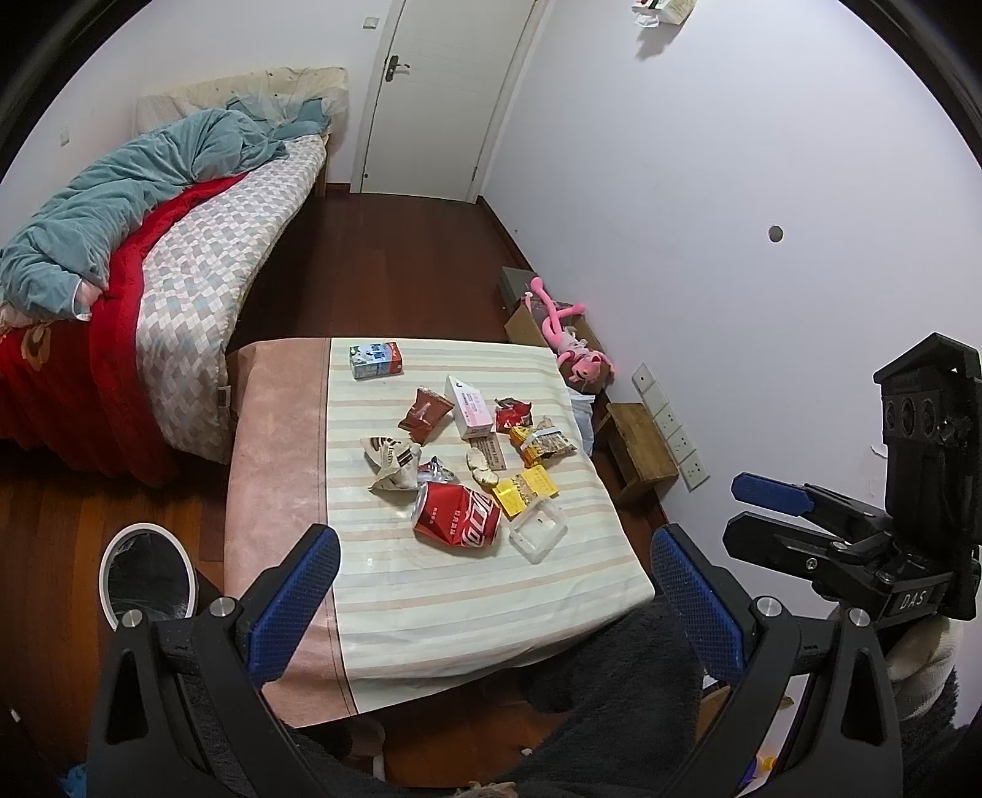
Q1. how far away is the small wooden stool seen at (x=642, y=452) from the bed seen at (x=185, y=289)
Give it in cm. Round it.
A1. 127 cm

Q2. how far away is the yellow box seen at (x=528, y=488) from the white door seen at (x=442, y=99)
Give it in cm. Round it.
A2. 257 cm

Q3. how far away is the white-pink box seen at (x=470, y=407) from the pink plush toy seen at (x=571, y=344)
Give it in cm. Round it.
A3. 78 cm

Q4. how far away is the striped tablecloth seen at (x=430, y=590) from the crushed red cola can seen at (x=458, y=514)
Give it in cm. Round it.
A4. 11 cm

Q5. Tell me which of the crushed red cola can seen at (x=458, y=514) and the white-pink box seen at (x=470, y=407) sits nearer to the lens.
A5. the crushed red cola can

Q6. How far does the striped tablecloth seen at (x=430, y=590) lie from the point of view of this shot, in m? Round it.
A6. 0.45 m

